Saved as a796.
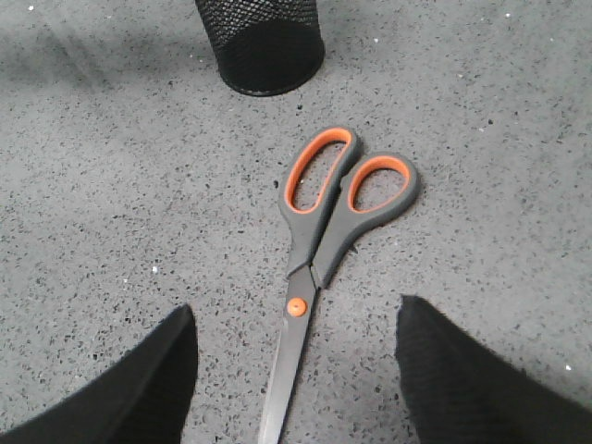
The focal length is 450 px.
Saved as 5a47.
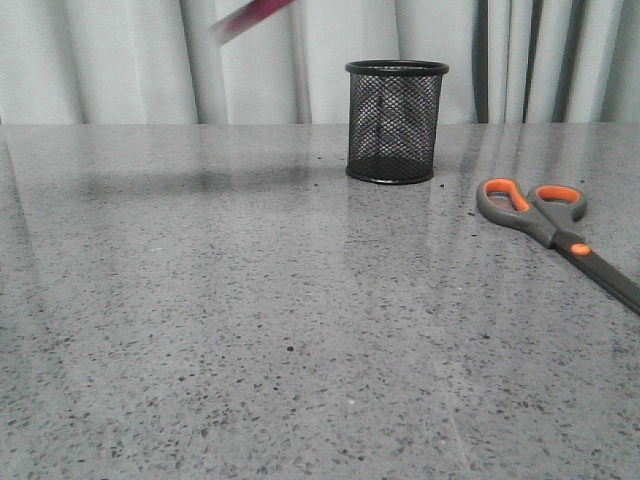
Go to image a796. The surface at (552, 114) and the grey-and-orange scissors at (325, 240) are 0.164 metres apart.
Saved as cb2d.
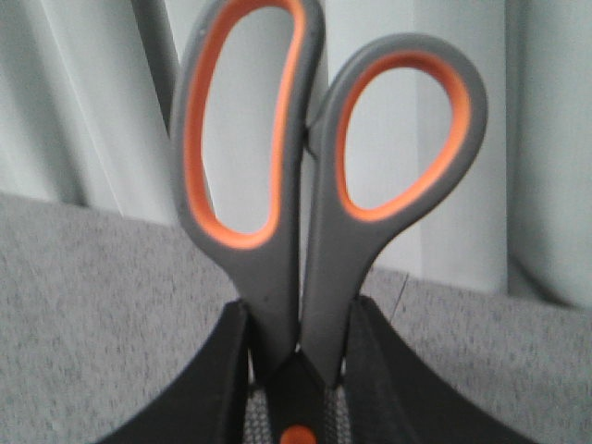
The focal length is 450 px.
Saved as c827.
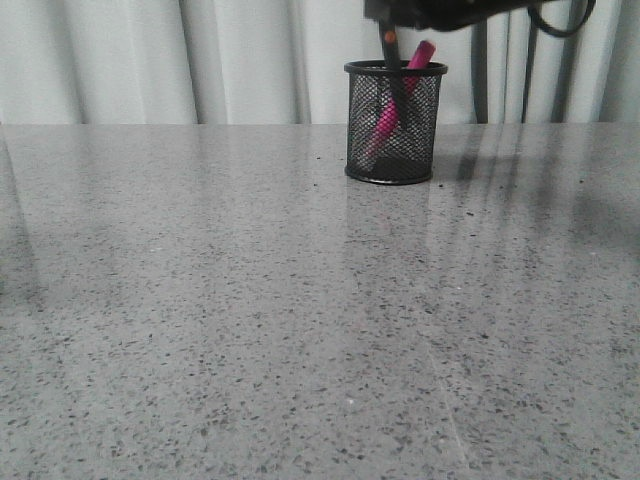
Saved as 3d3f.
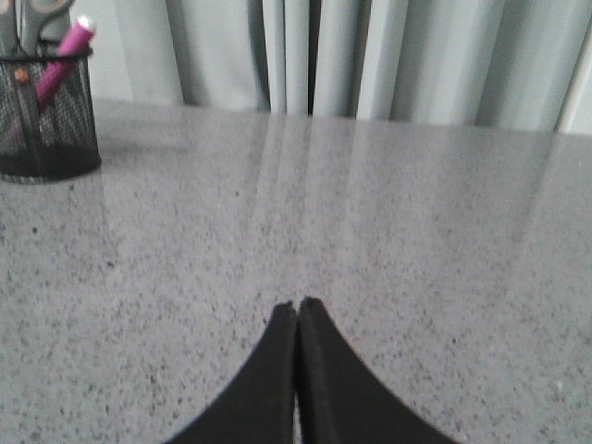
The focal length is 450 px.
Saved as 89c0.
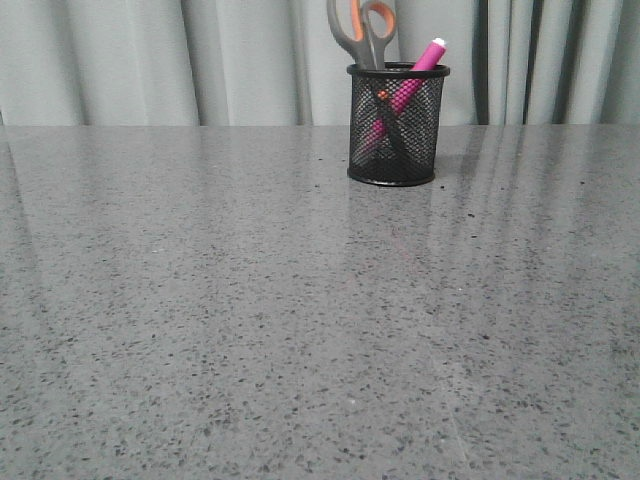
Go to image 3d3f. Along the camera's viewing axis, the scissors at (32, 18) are 0.369 metres out.
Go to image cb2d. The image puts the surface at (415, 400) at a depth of 0.070 metres.
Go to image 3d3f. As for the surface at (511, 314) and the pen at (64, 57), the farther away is the pen at (64, 57).
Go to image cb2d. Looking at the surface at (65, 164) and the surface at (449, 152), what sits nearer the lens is the surface at (449, 152).
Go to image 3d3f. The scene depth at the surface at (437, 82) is 0.592 metres.
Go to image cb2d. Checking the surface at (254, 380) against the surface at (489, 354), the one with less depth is the surface at (254, 380).
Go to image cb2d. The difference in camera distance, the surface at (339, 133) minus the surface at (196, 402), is 0.035 metres.
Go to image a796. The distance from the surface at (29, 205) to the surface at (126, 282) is 0.104 metres.
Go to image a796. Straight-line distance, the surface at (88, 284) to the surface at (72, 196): 0.072 metres.
